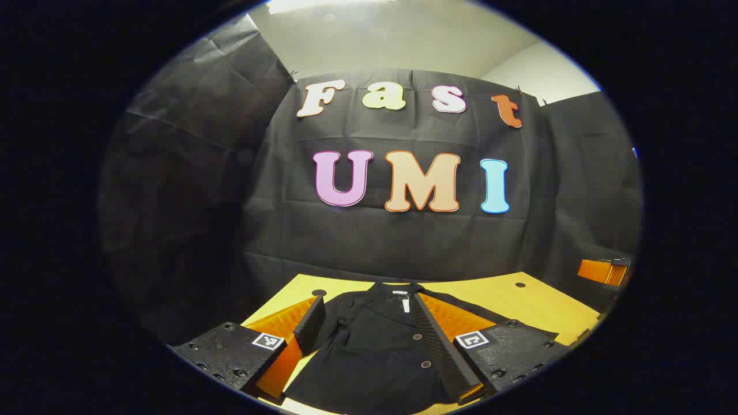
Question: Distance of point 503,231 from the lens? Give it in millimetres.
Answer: 691mm

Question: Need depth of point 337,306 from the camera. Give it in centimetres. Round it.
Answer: 48cm

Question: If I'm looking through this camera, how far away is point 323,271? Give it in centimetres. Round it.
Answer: 87cm

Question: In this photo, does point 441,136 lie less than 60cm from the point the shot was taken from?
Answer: No

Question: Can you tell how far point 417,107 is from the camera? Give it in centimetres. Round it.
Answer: 78cm

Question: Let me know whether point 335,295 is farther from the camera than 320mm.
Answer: Yes

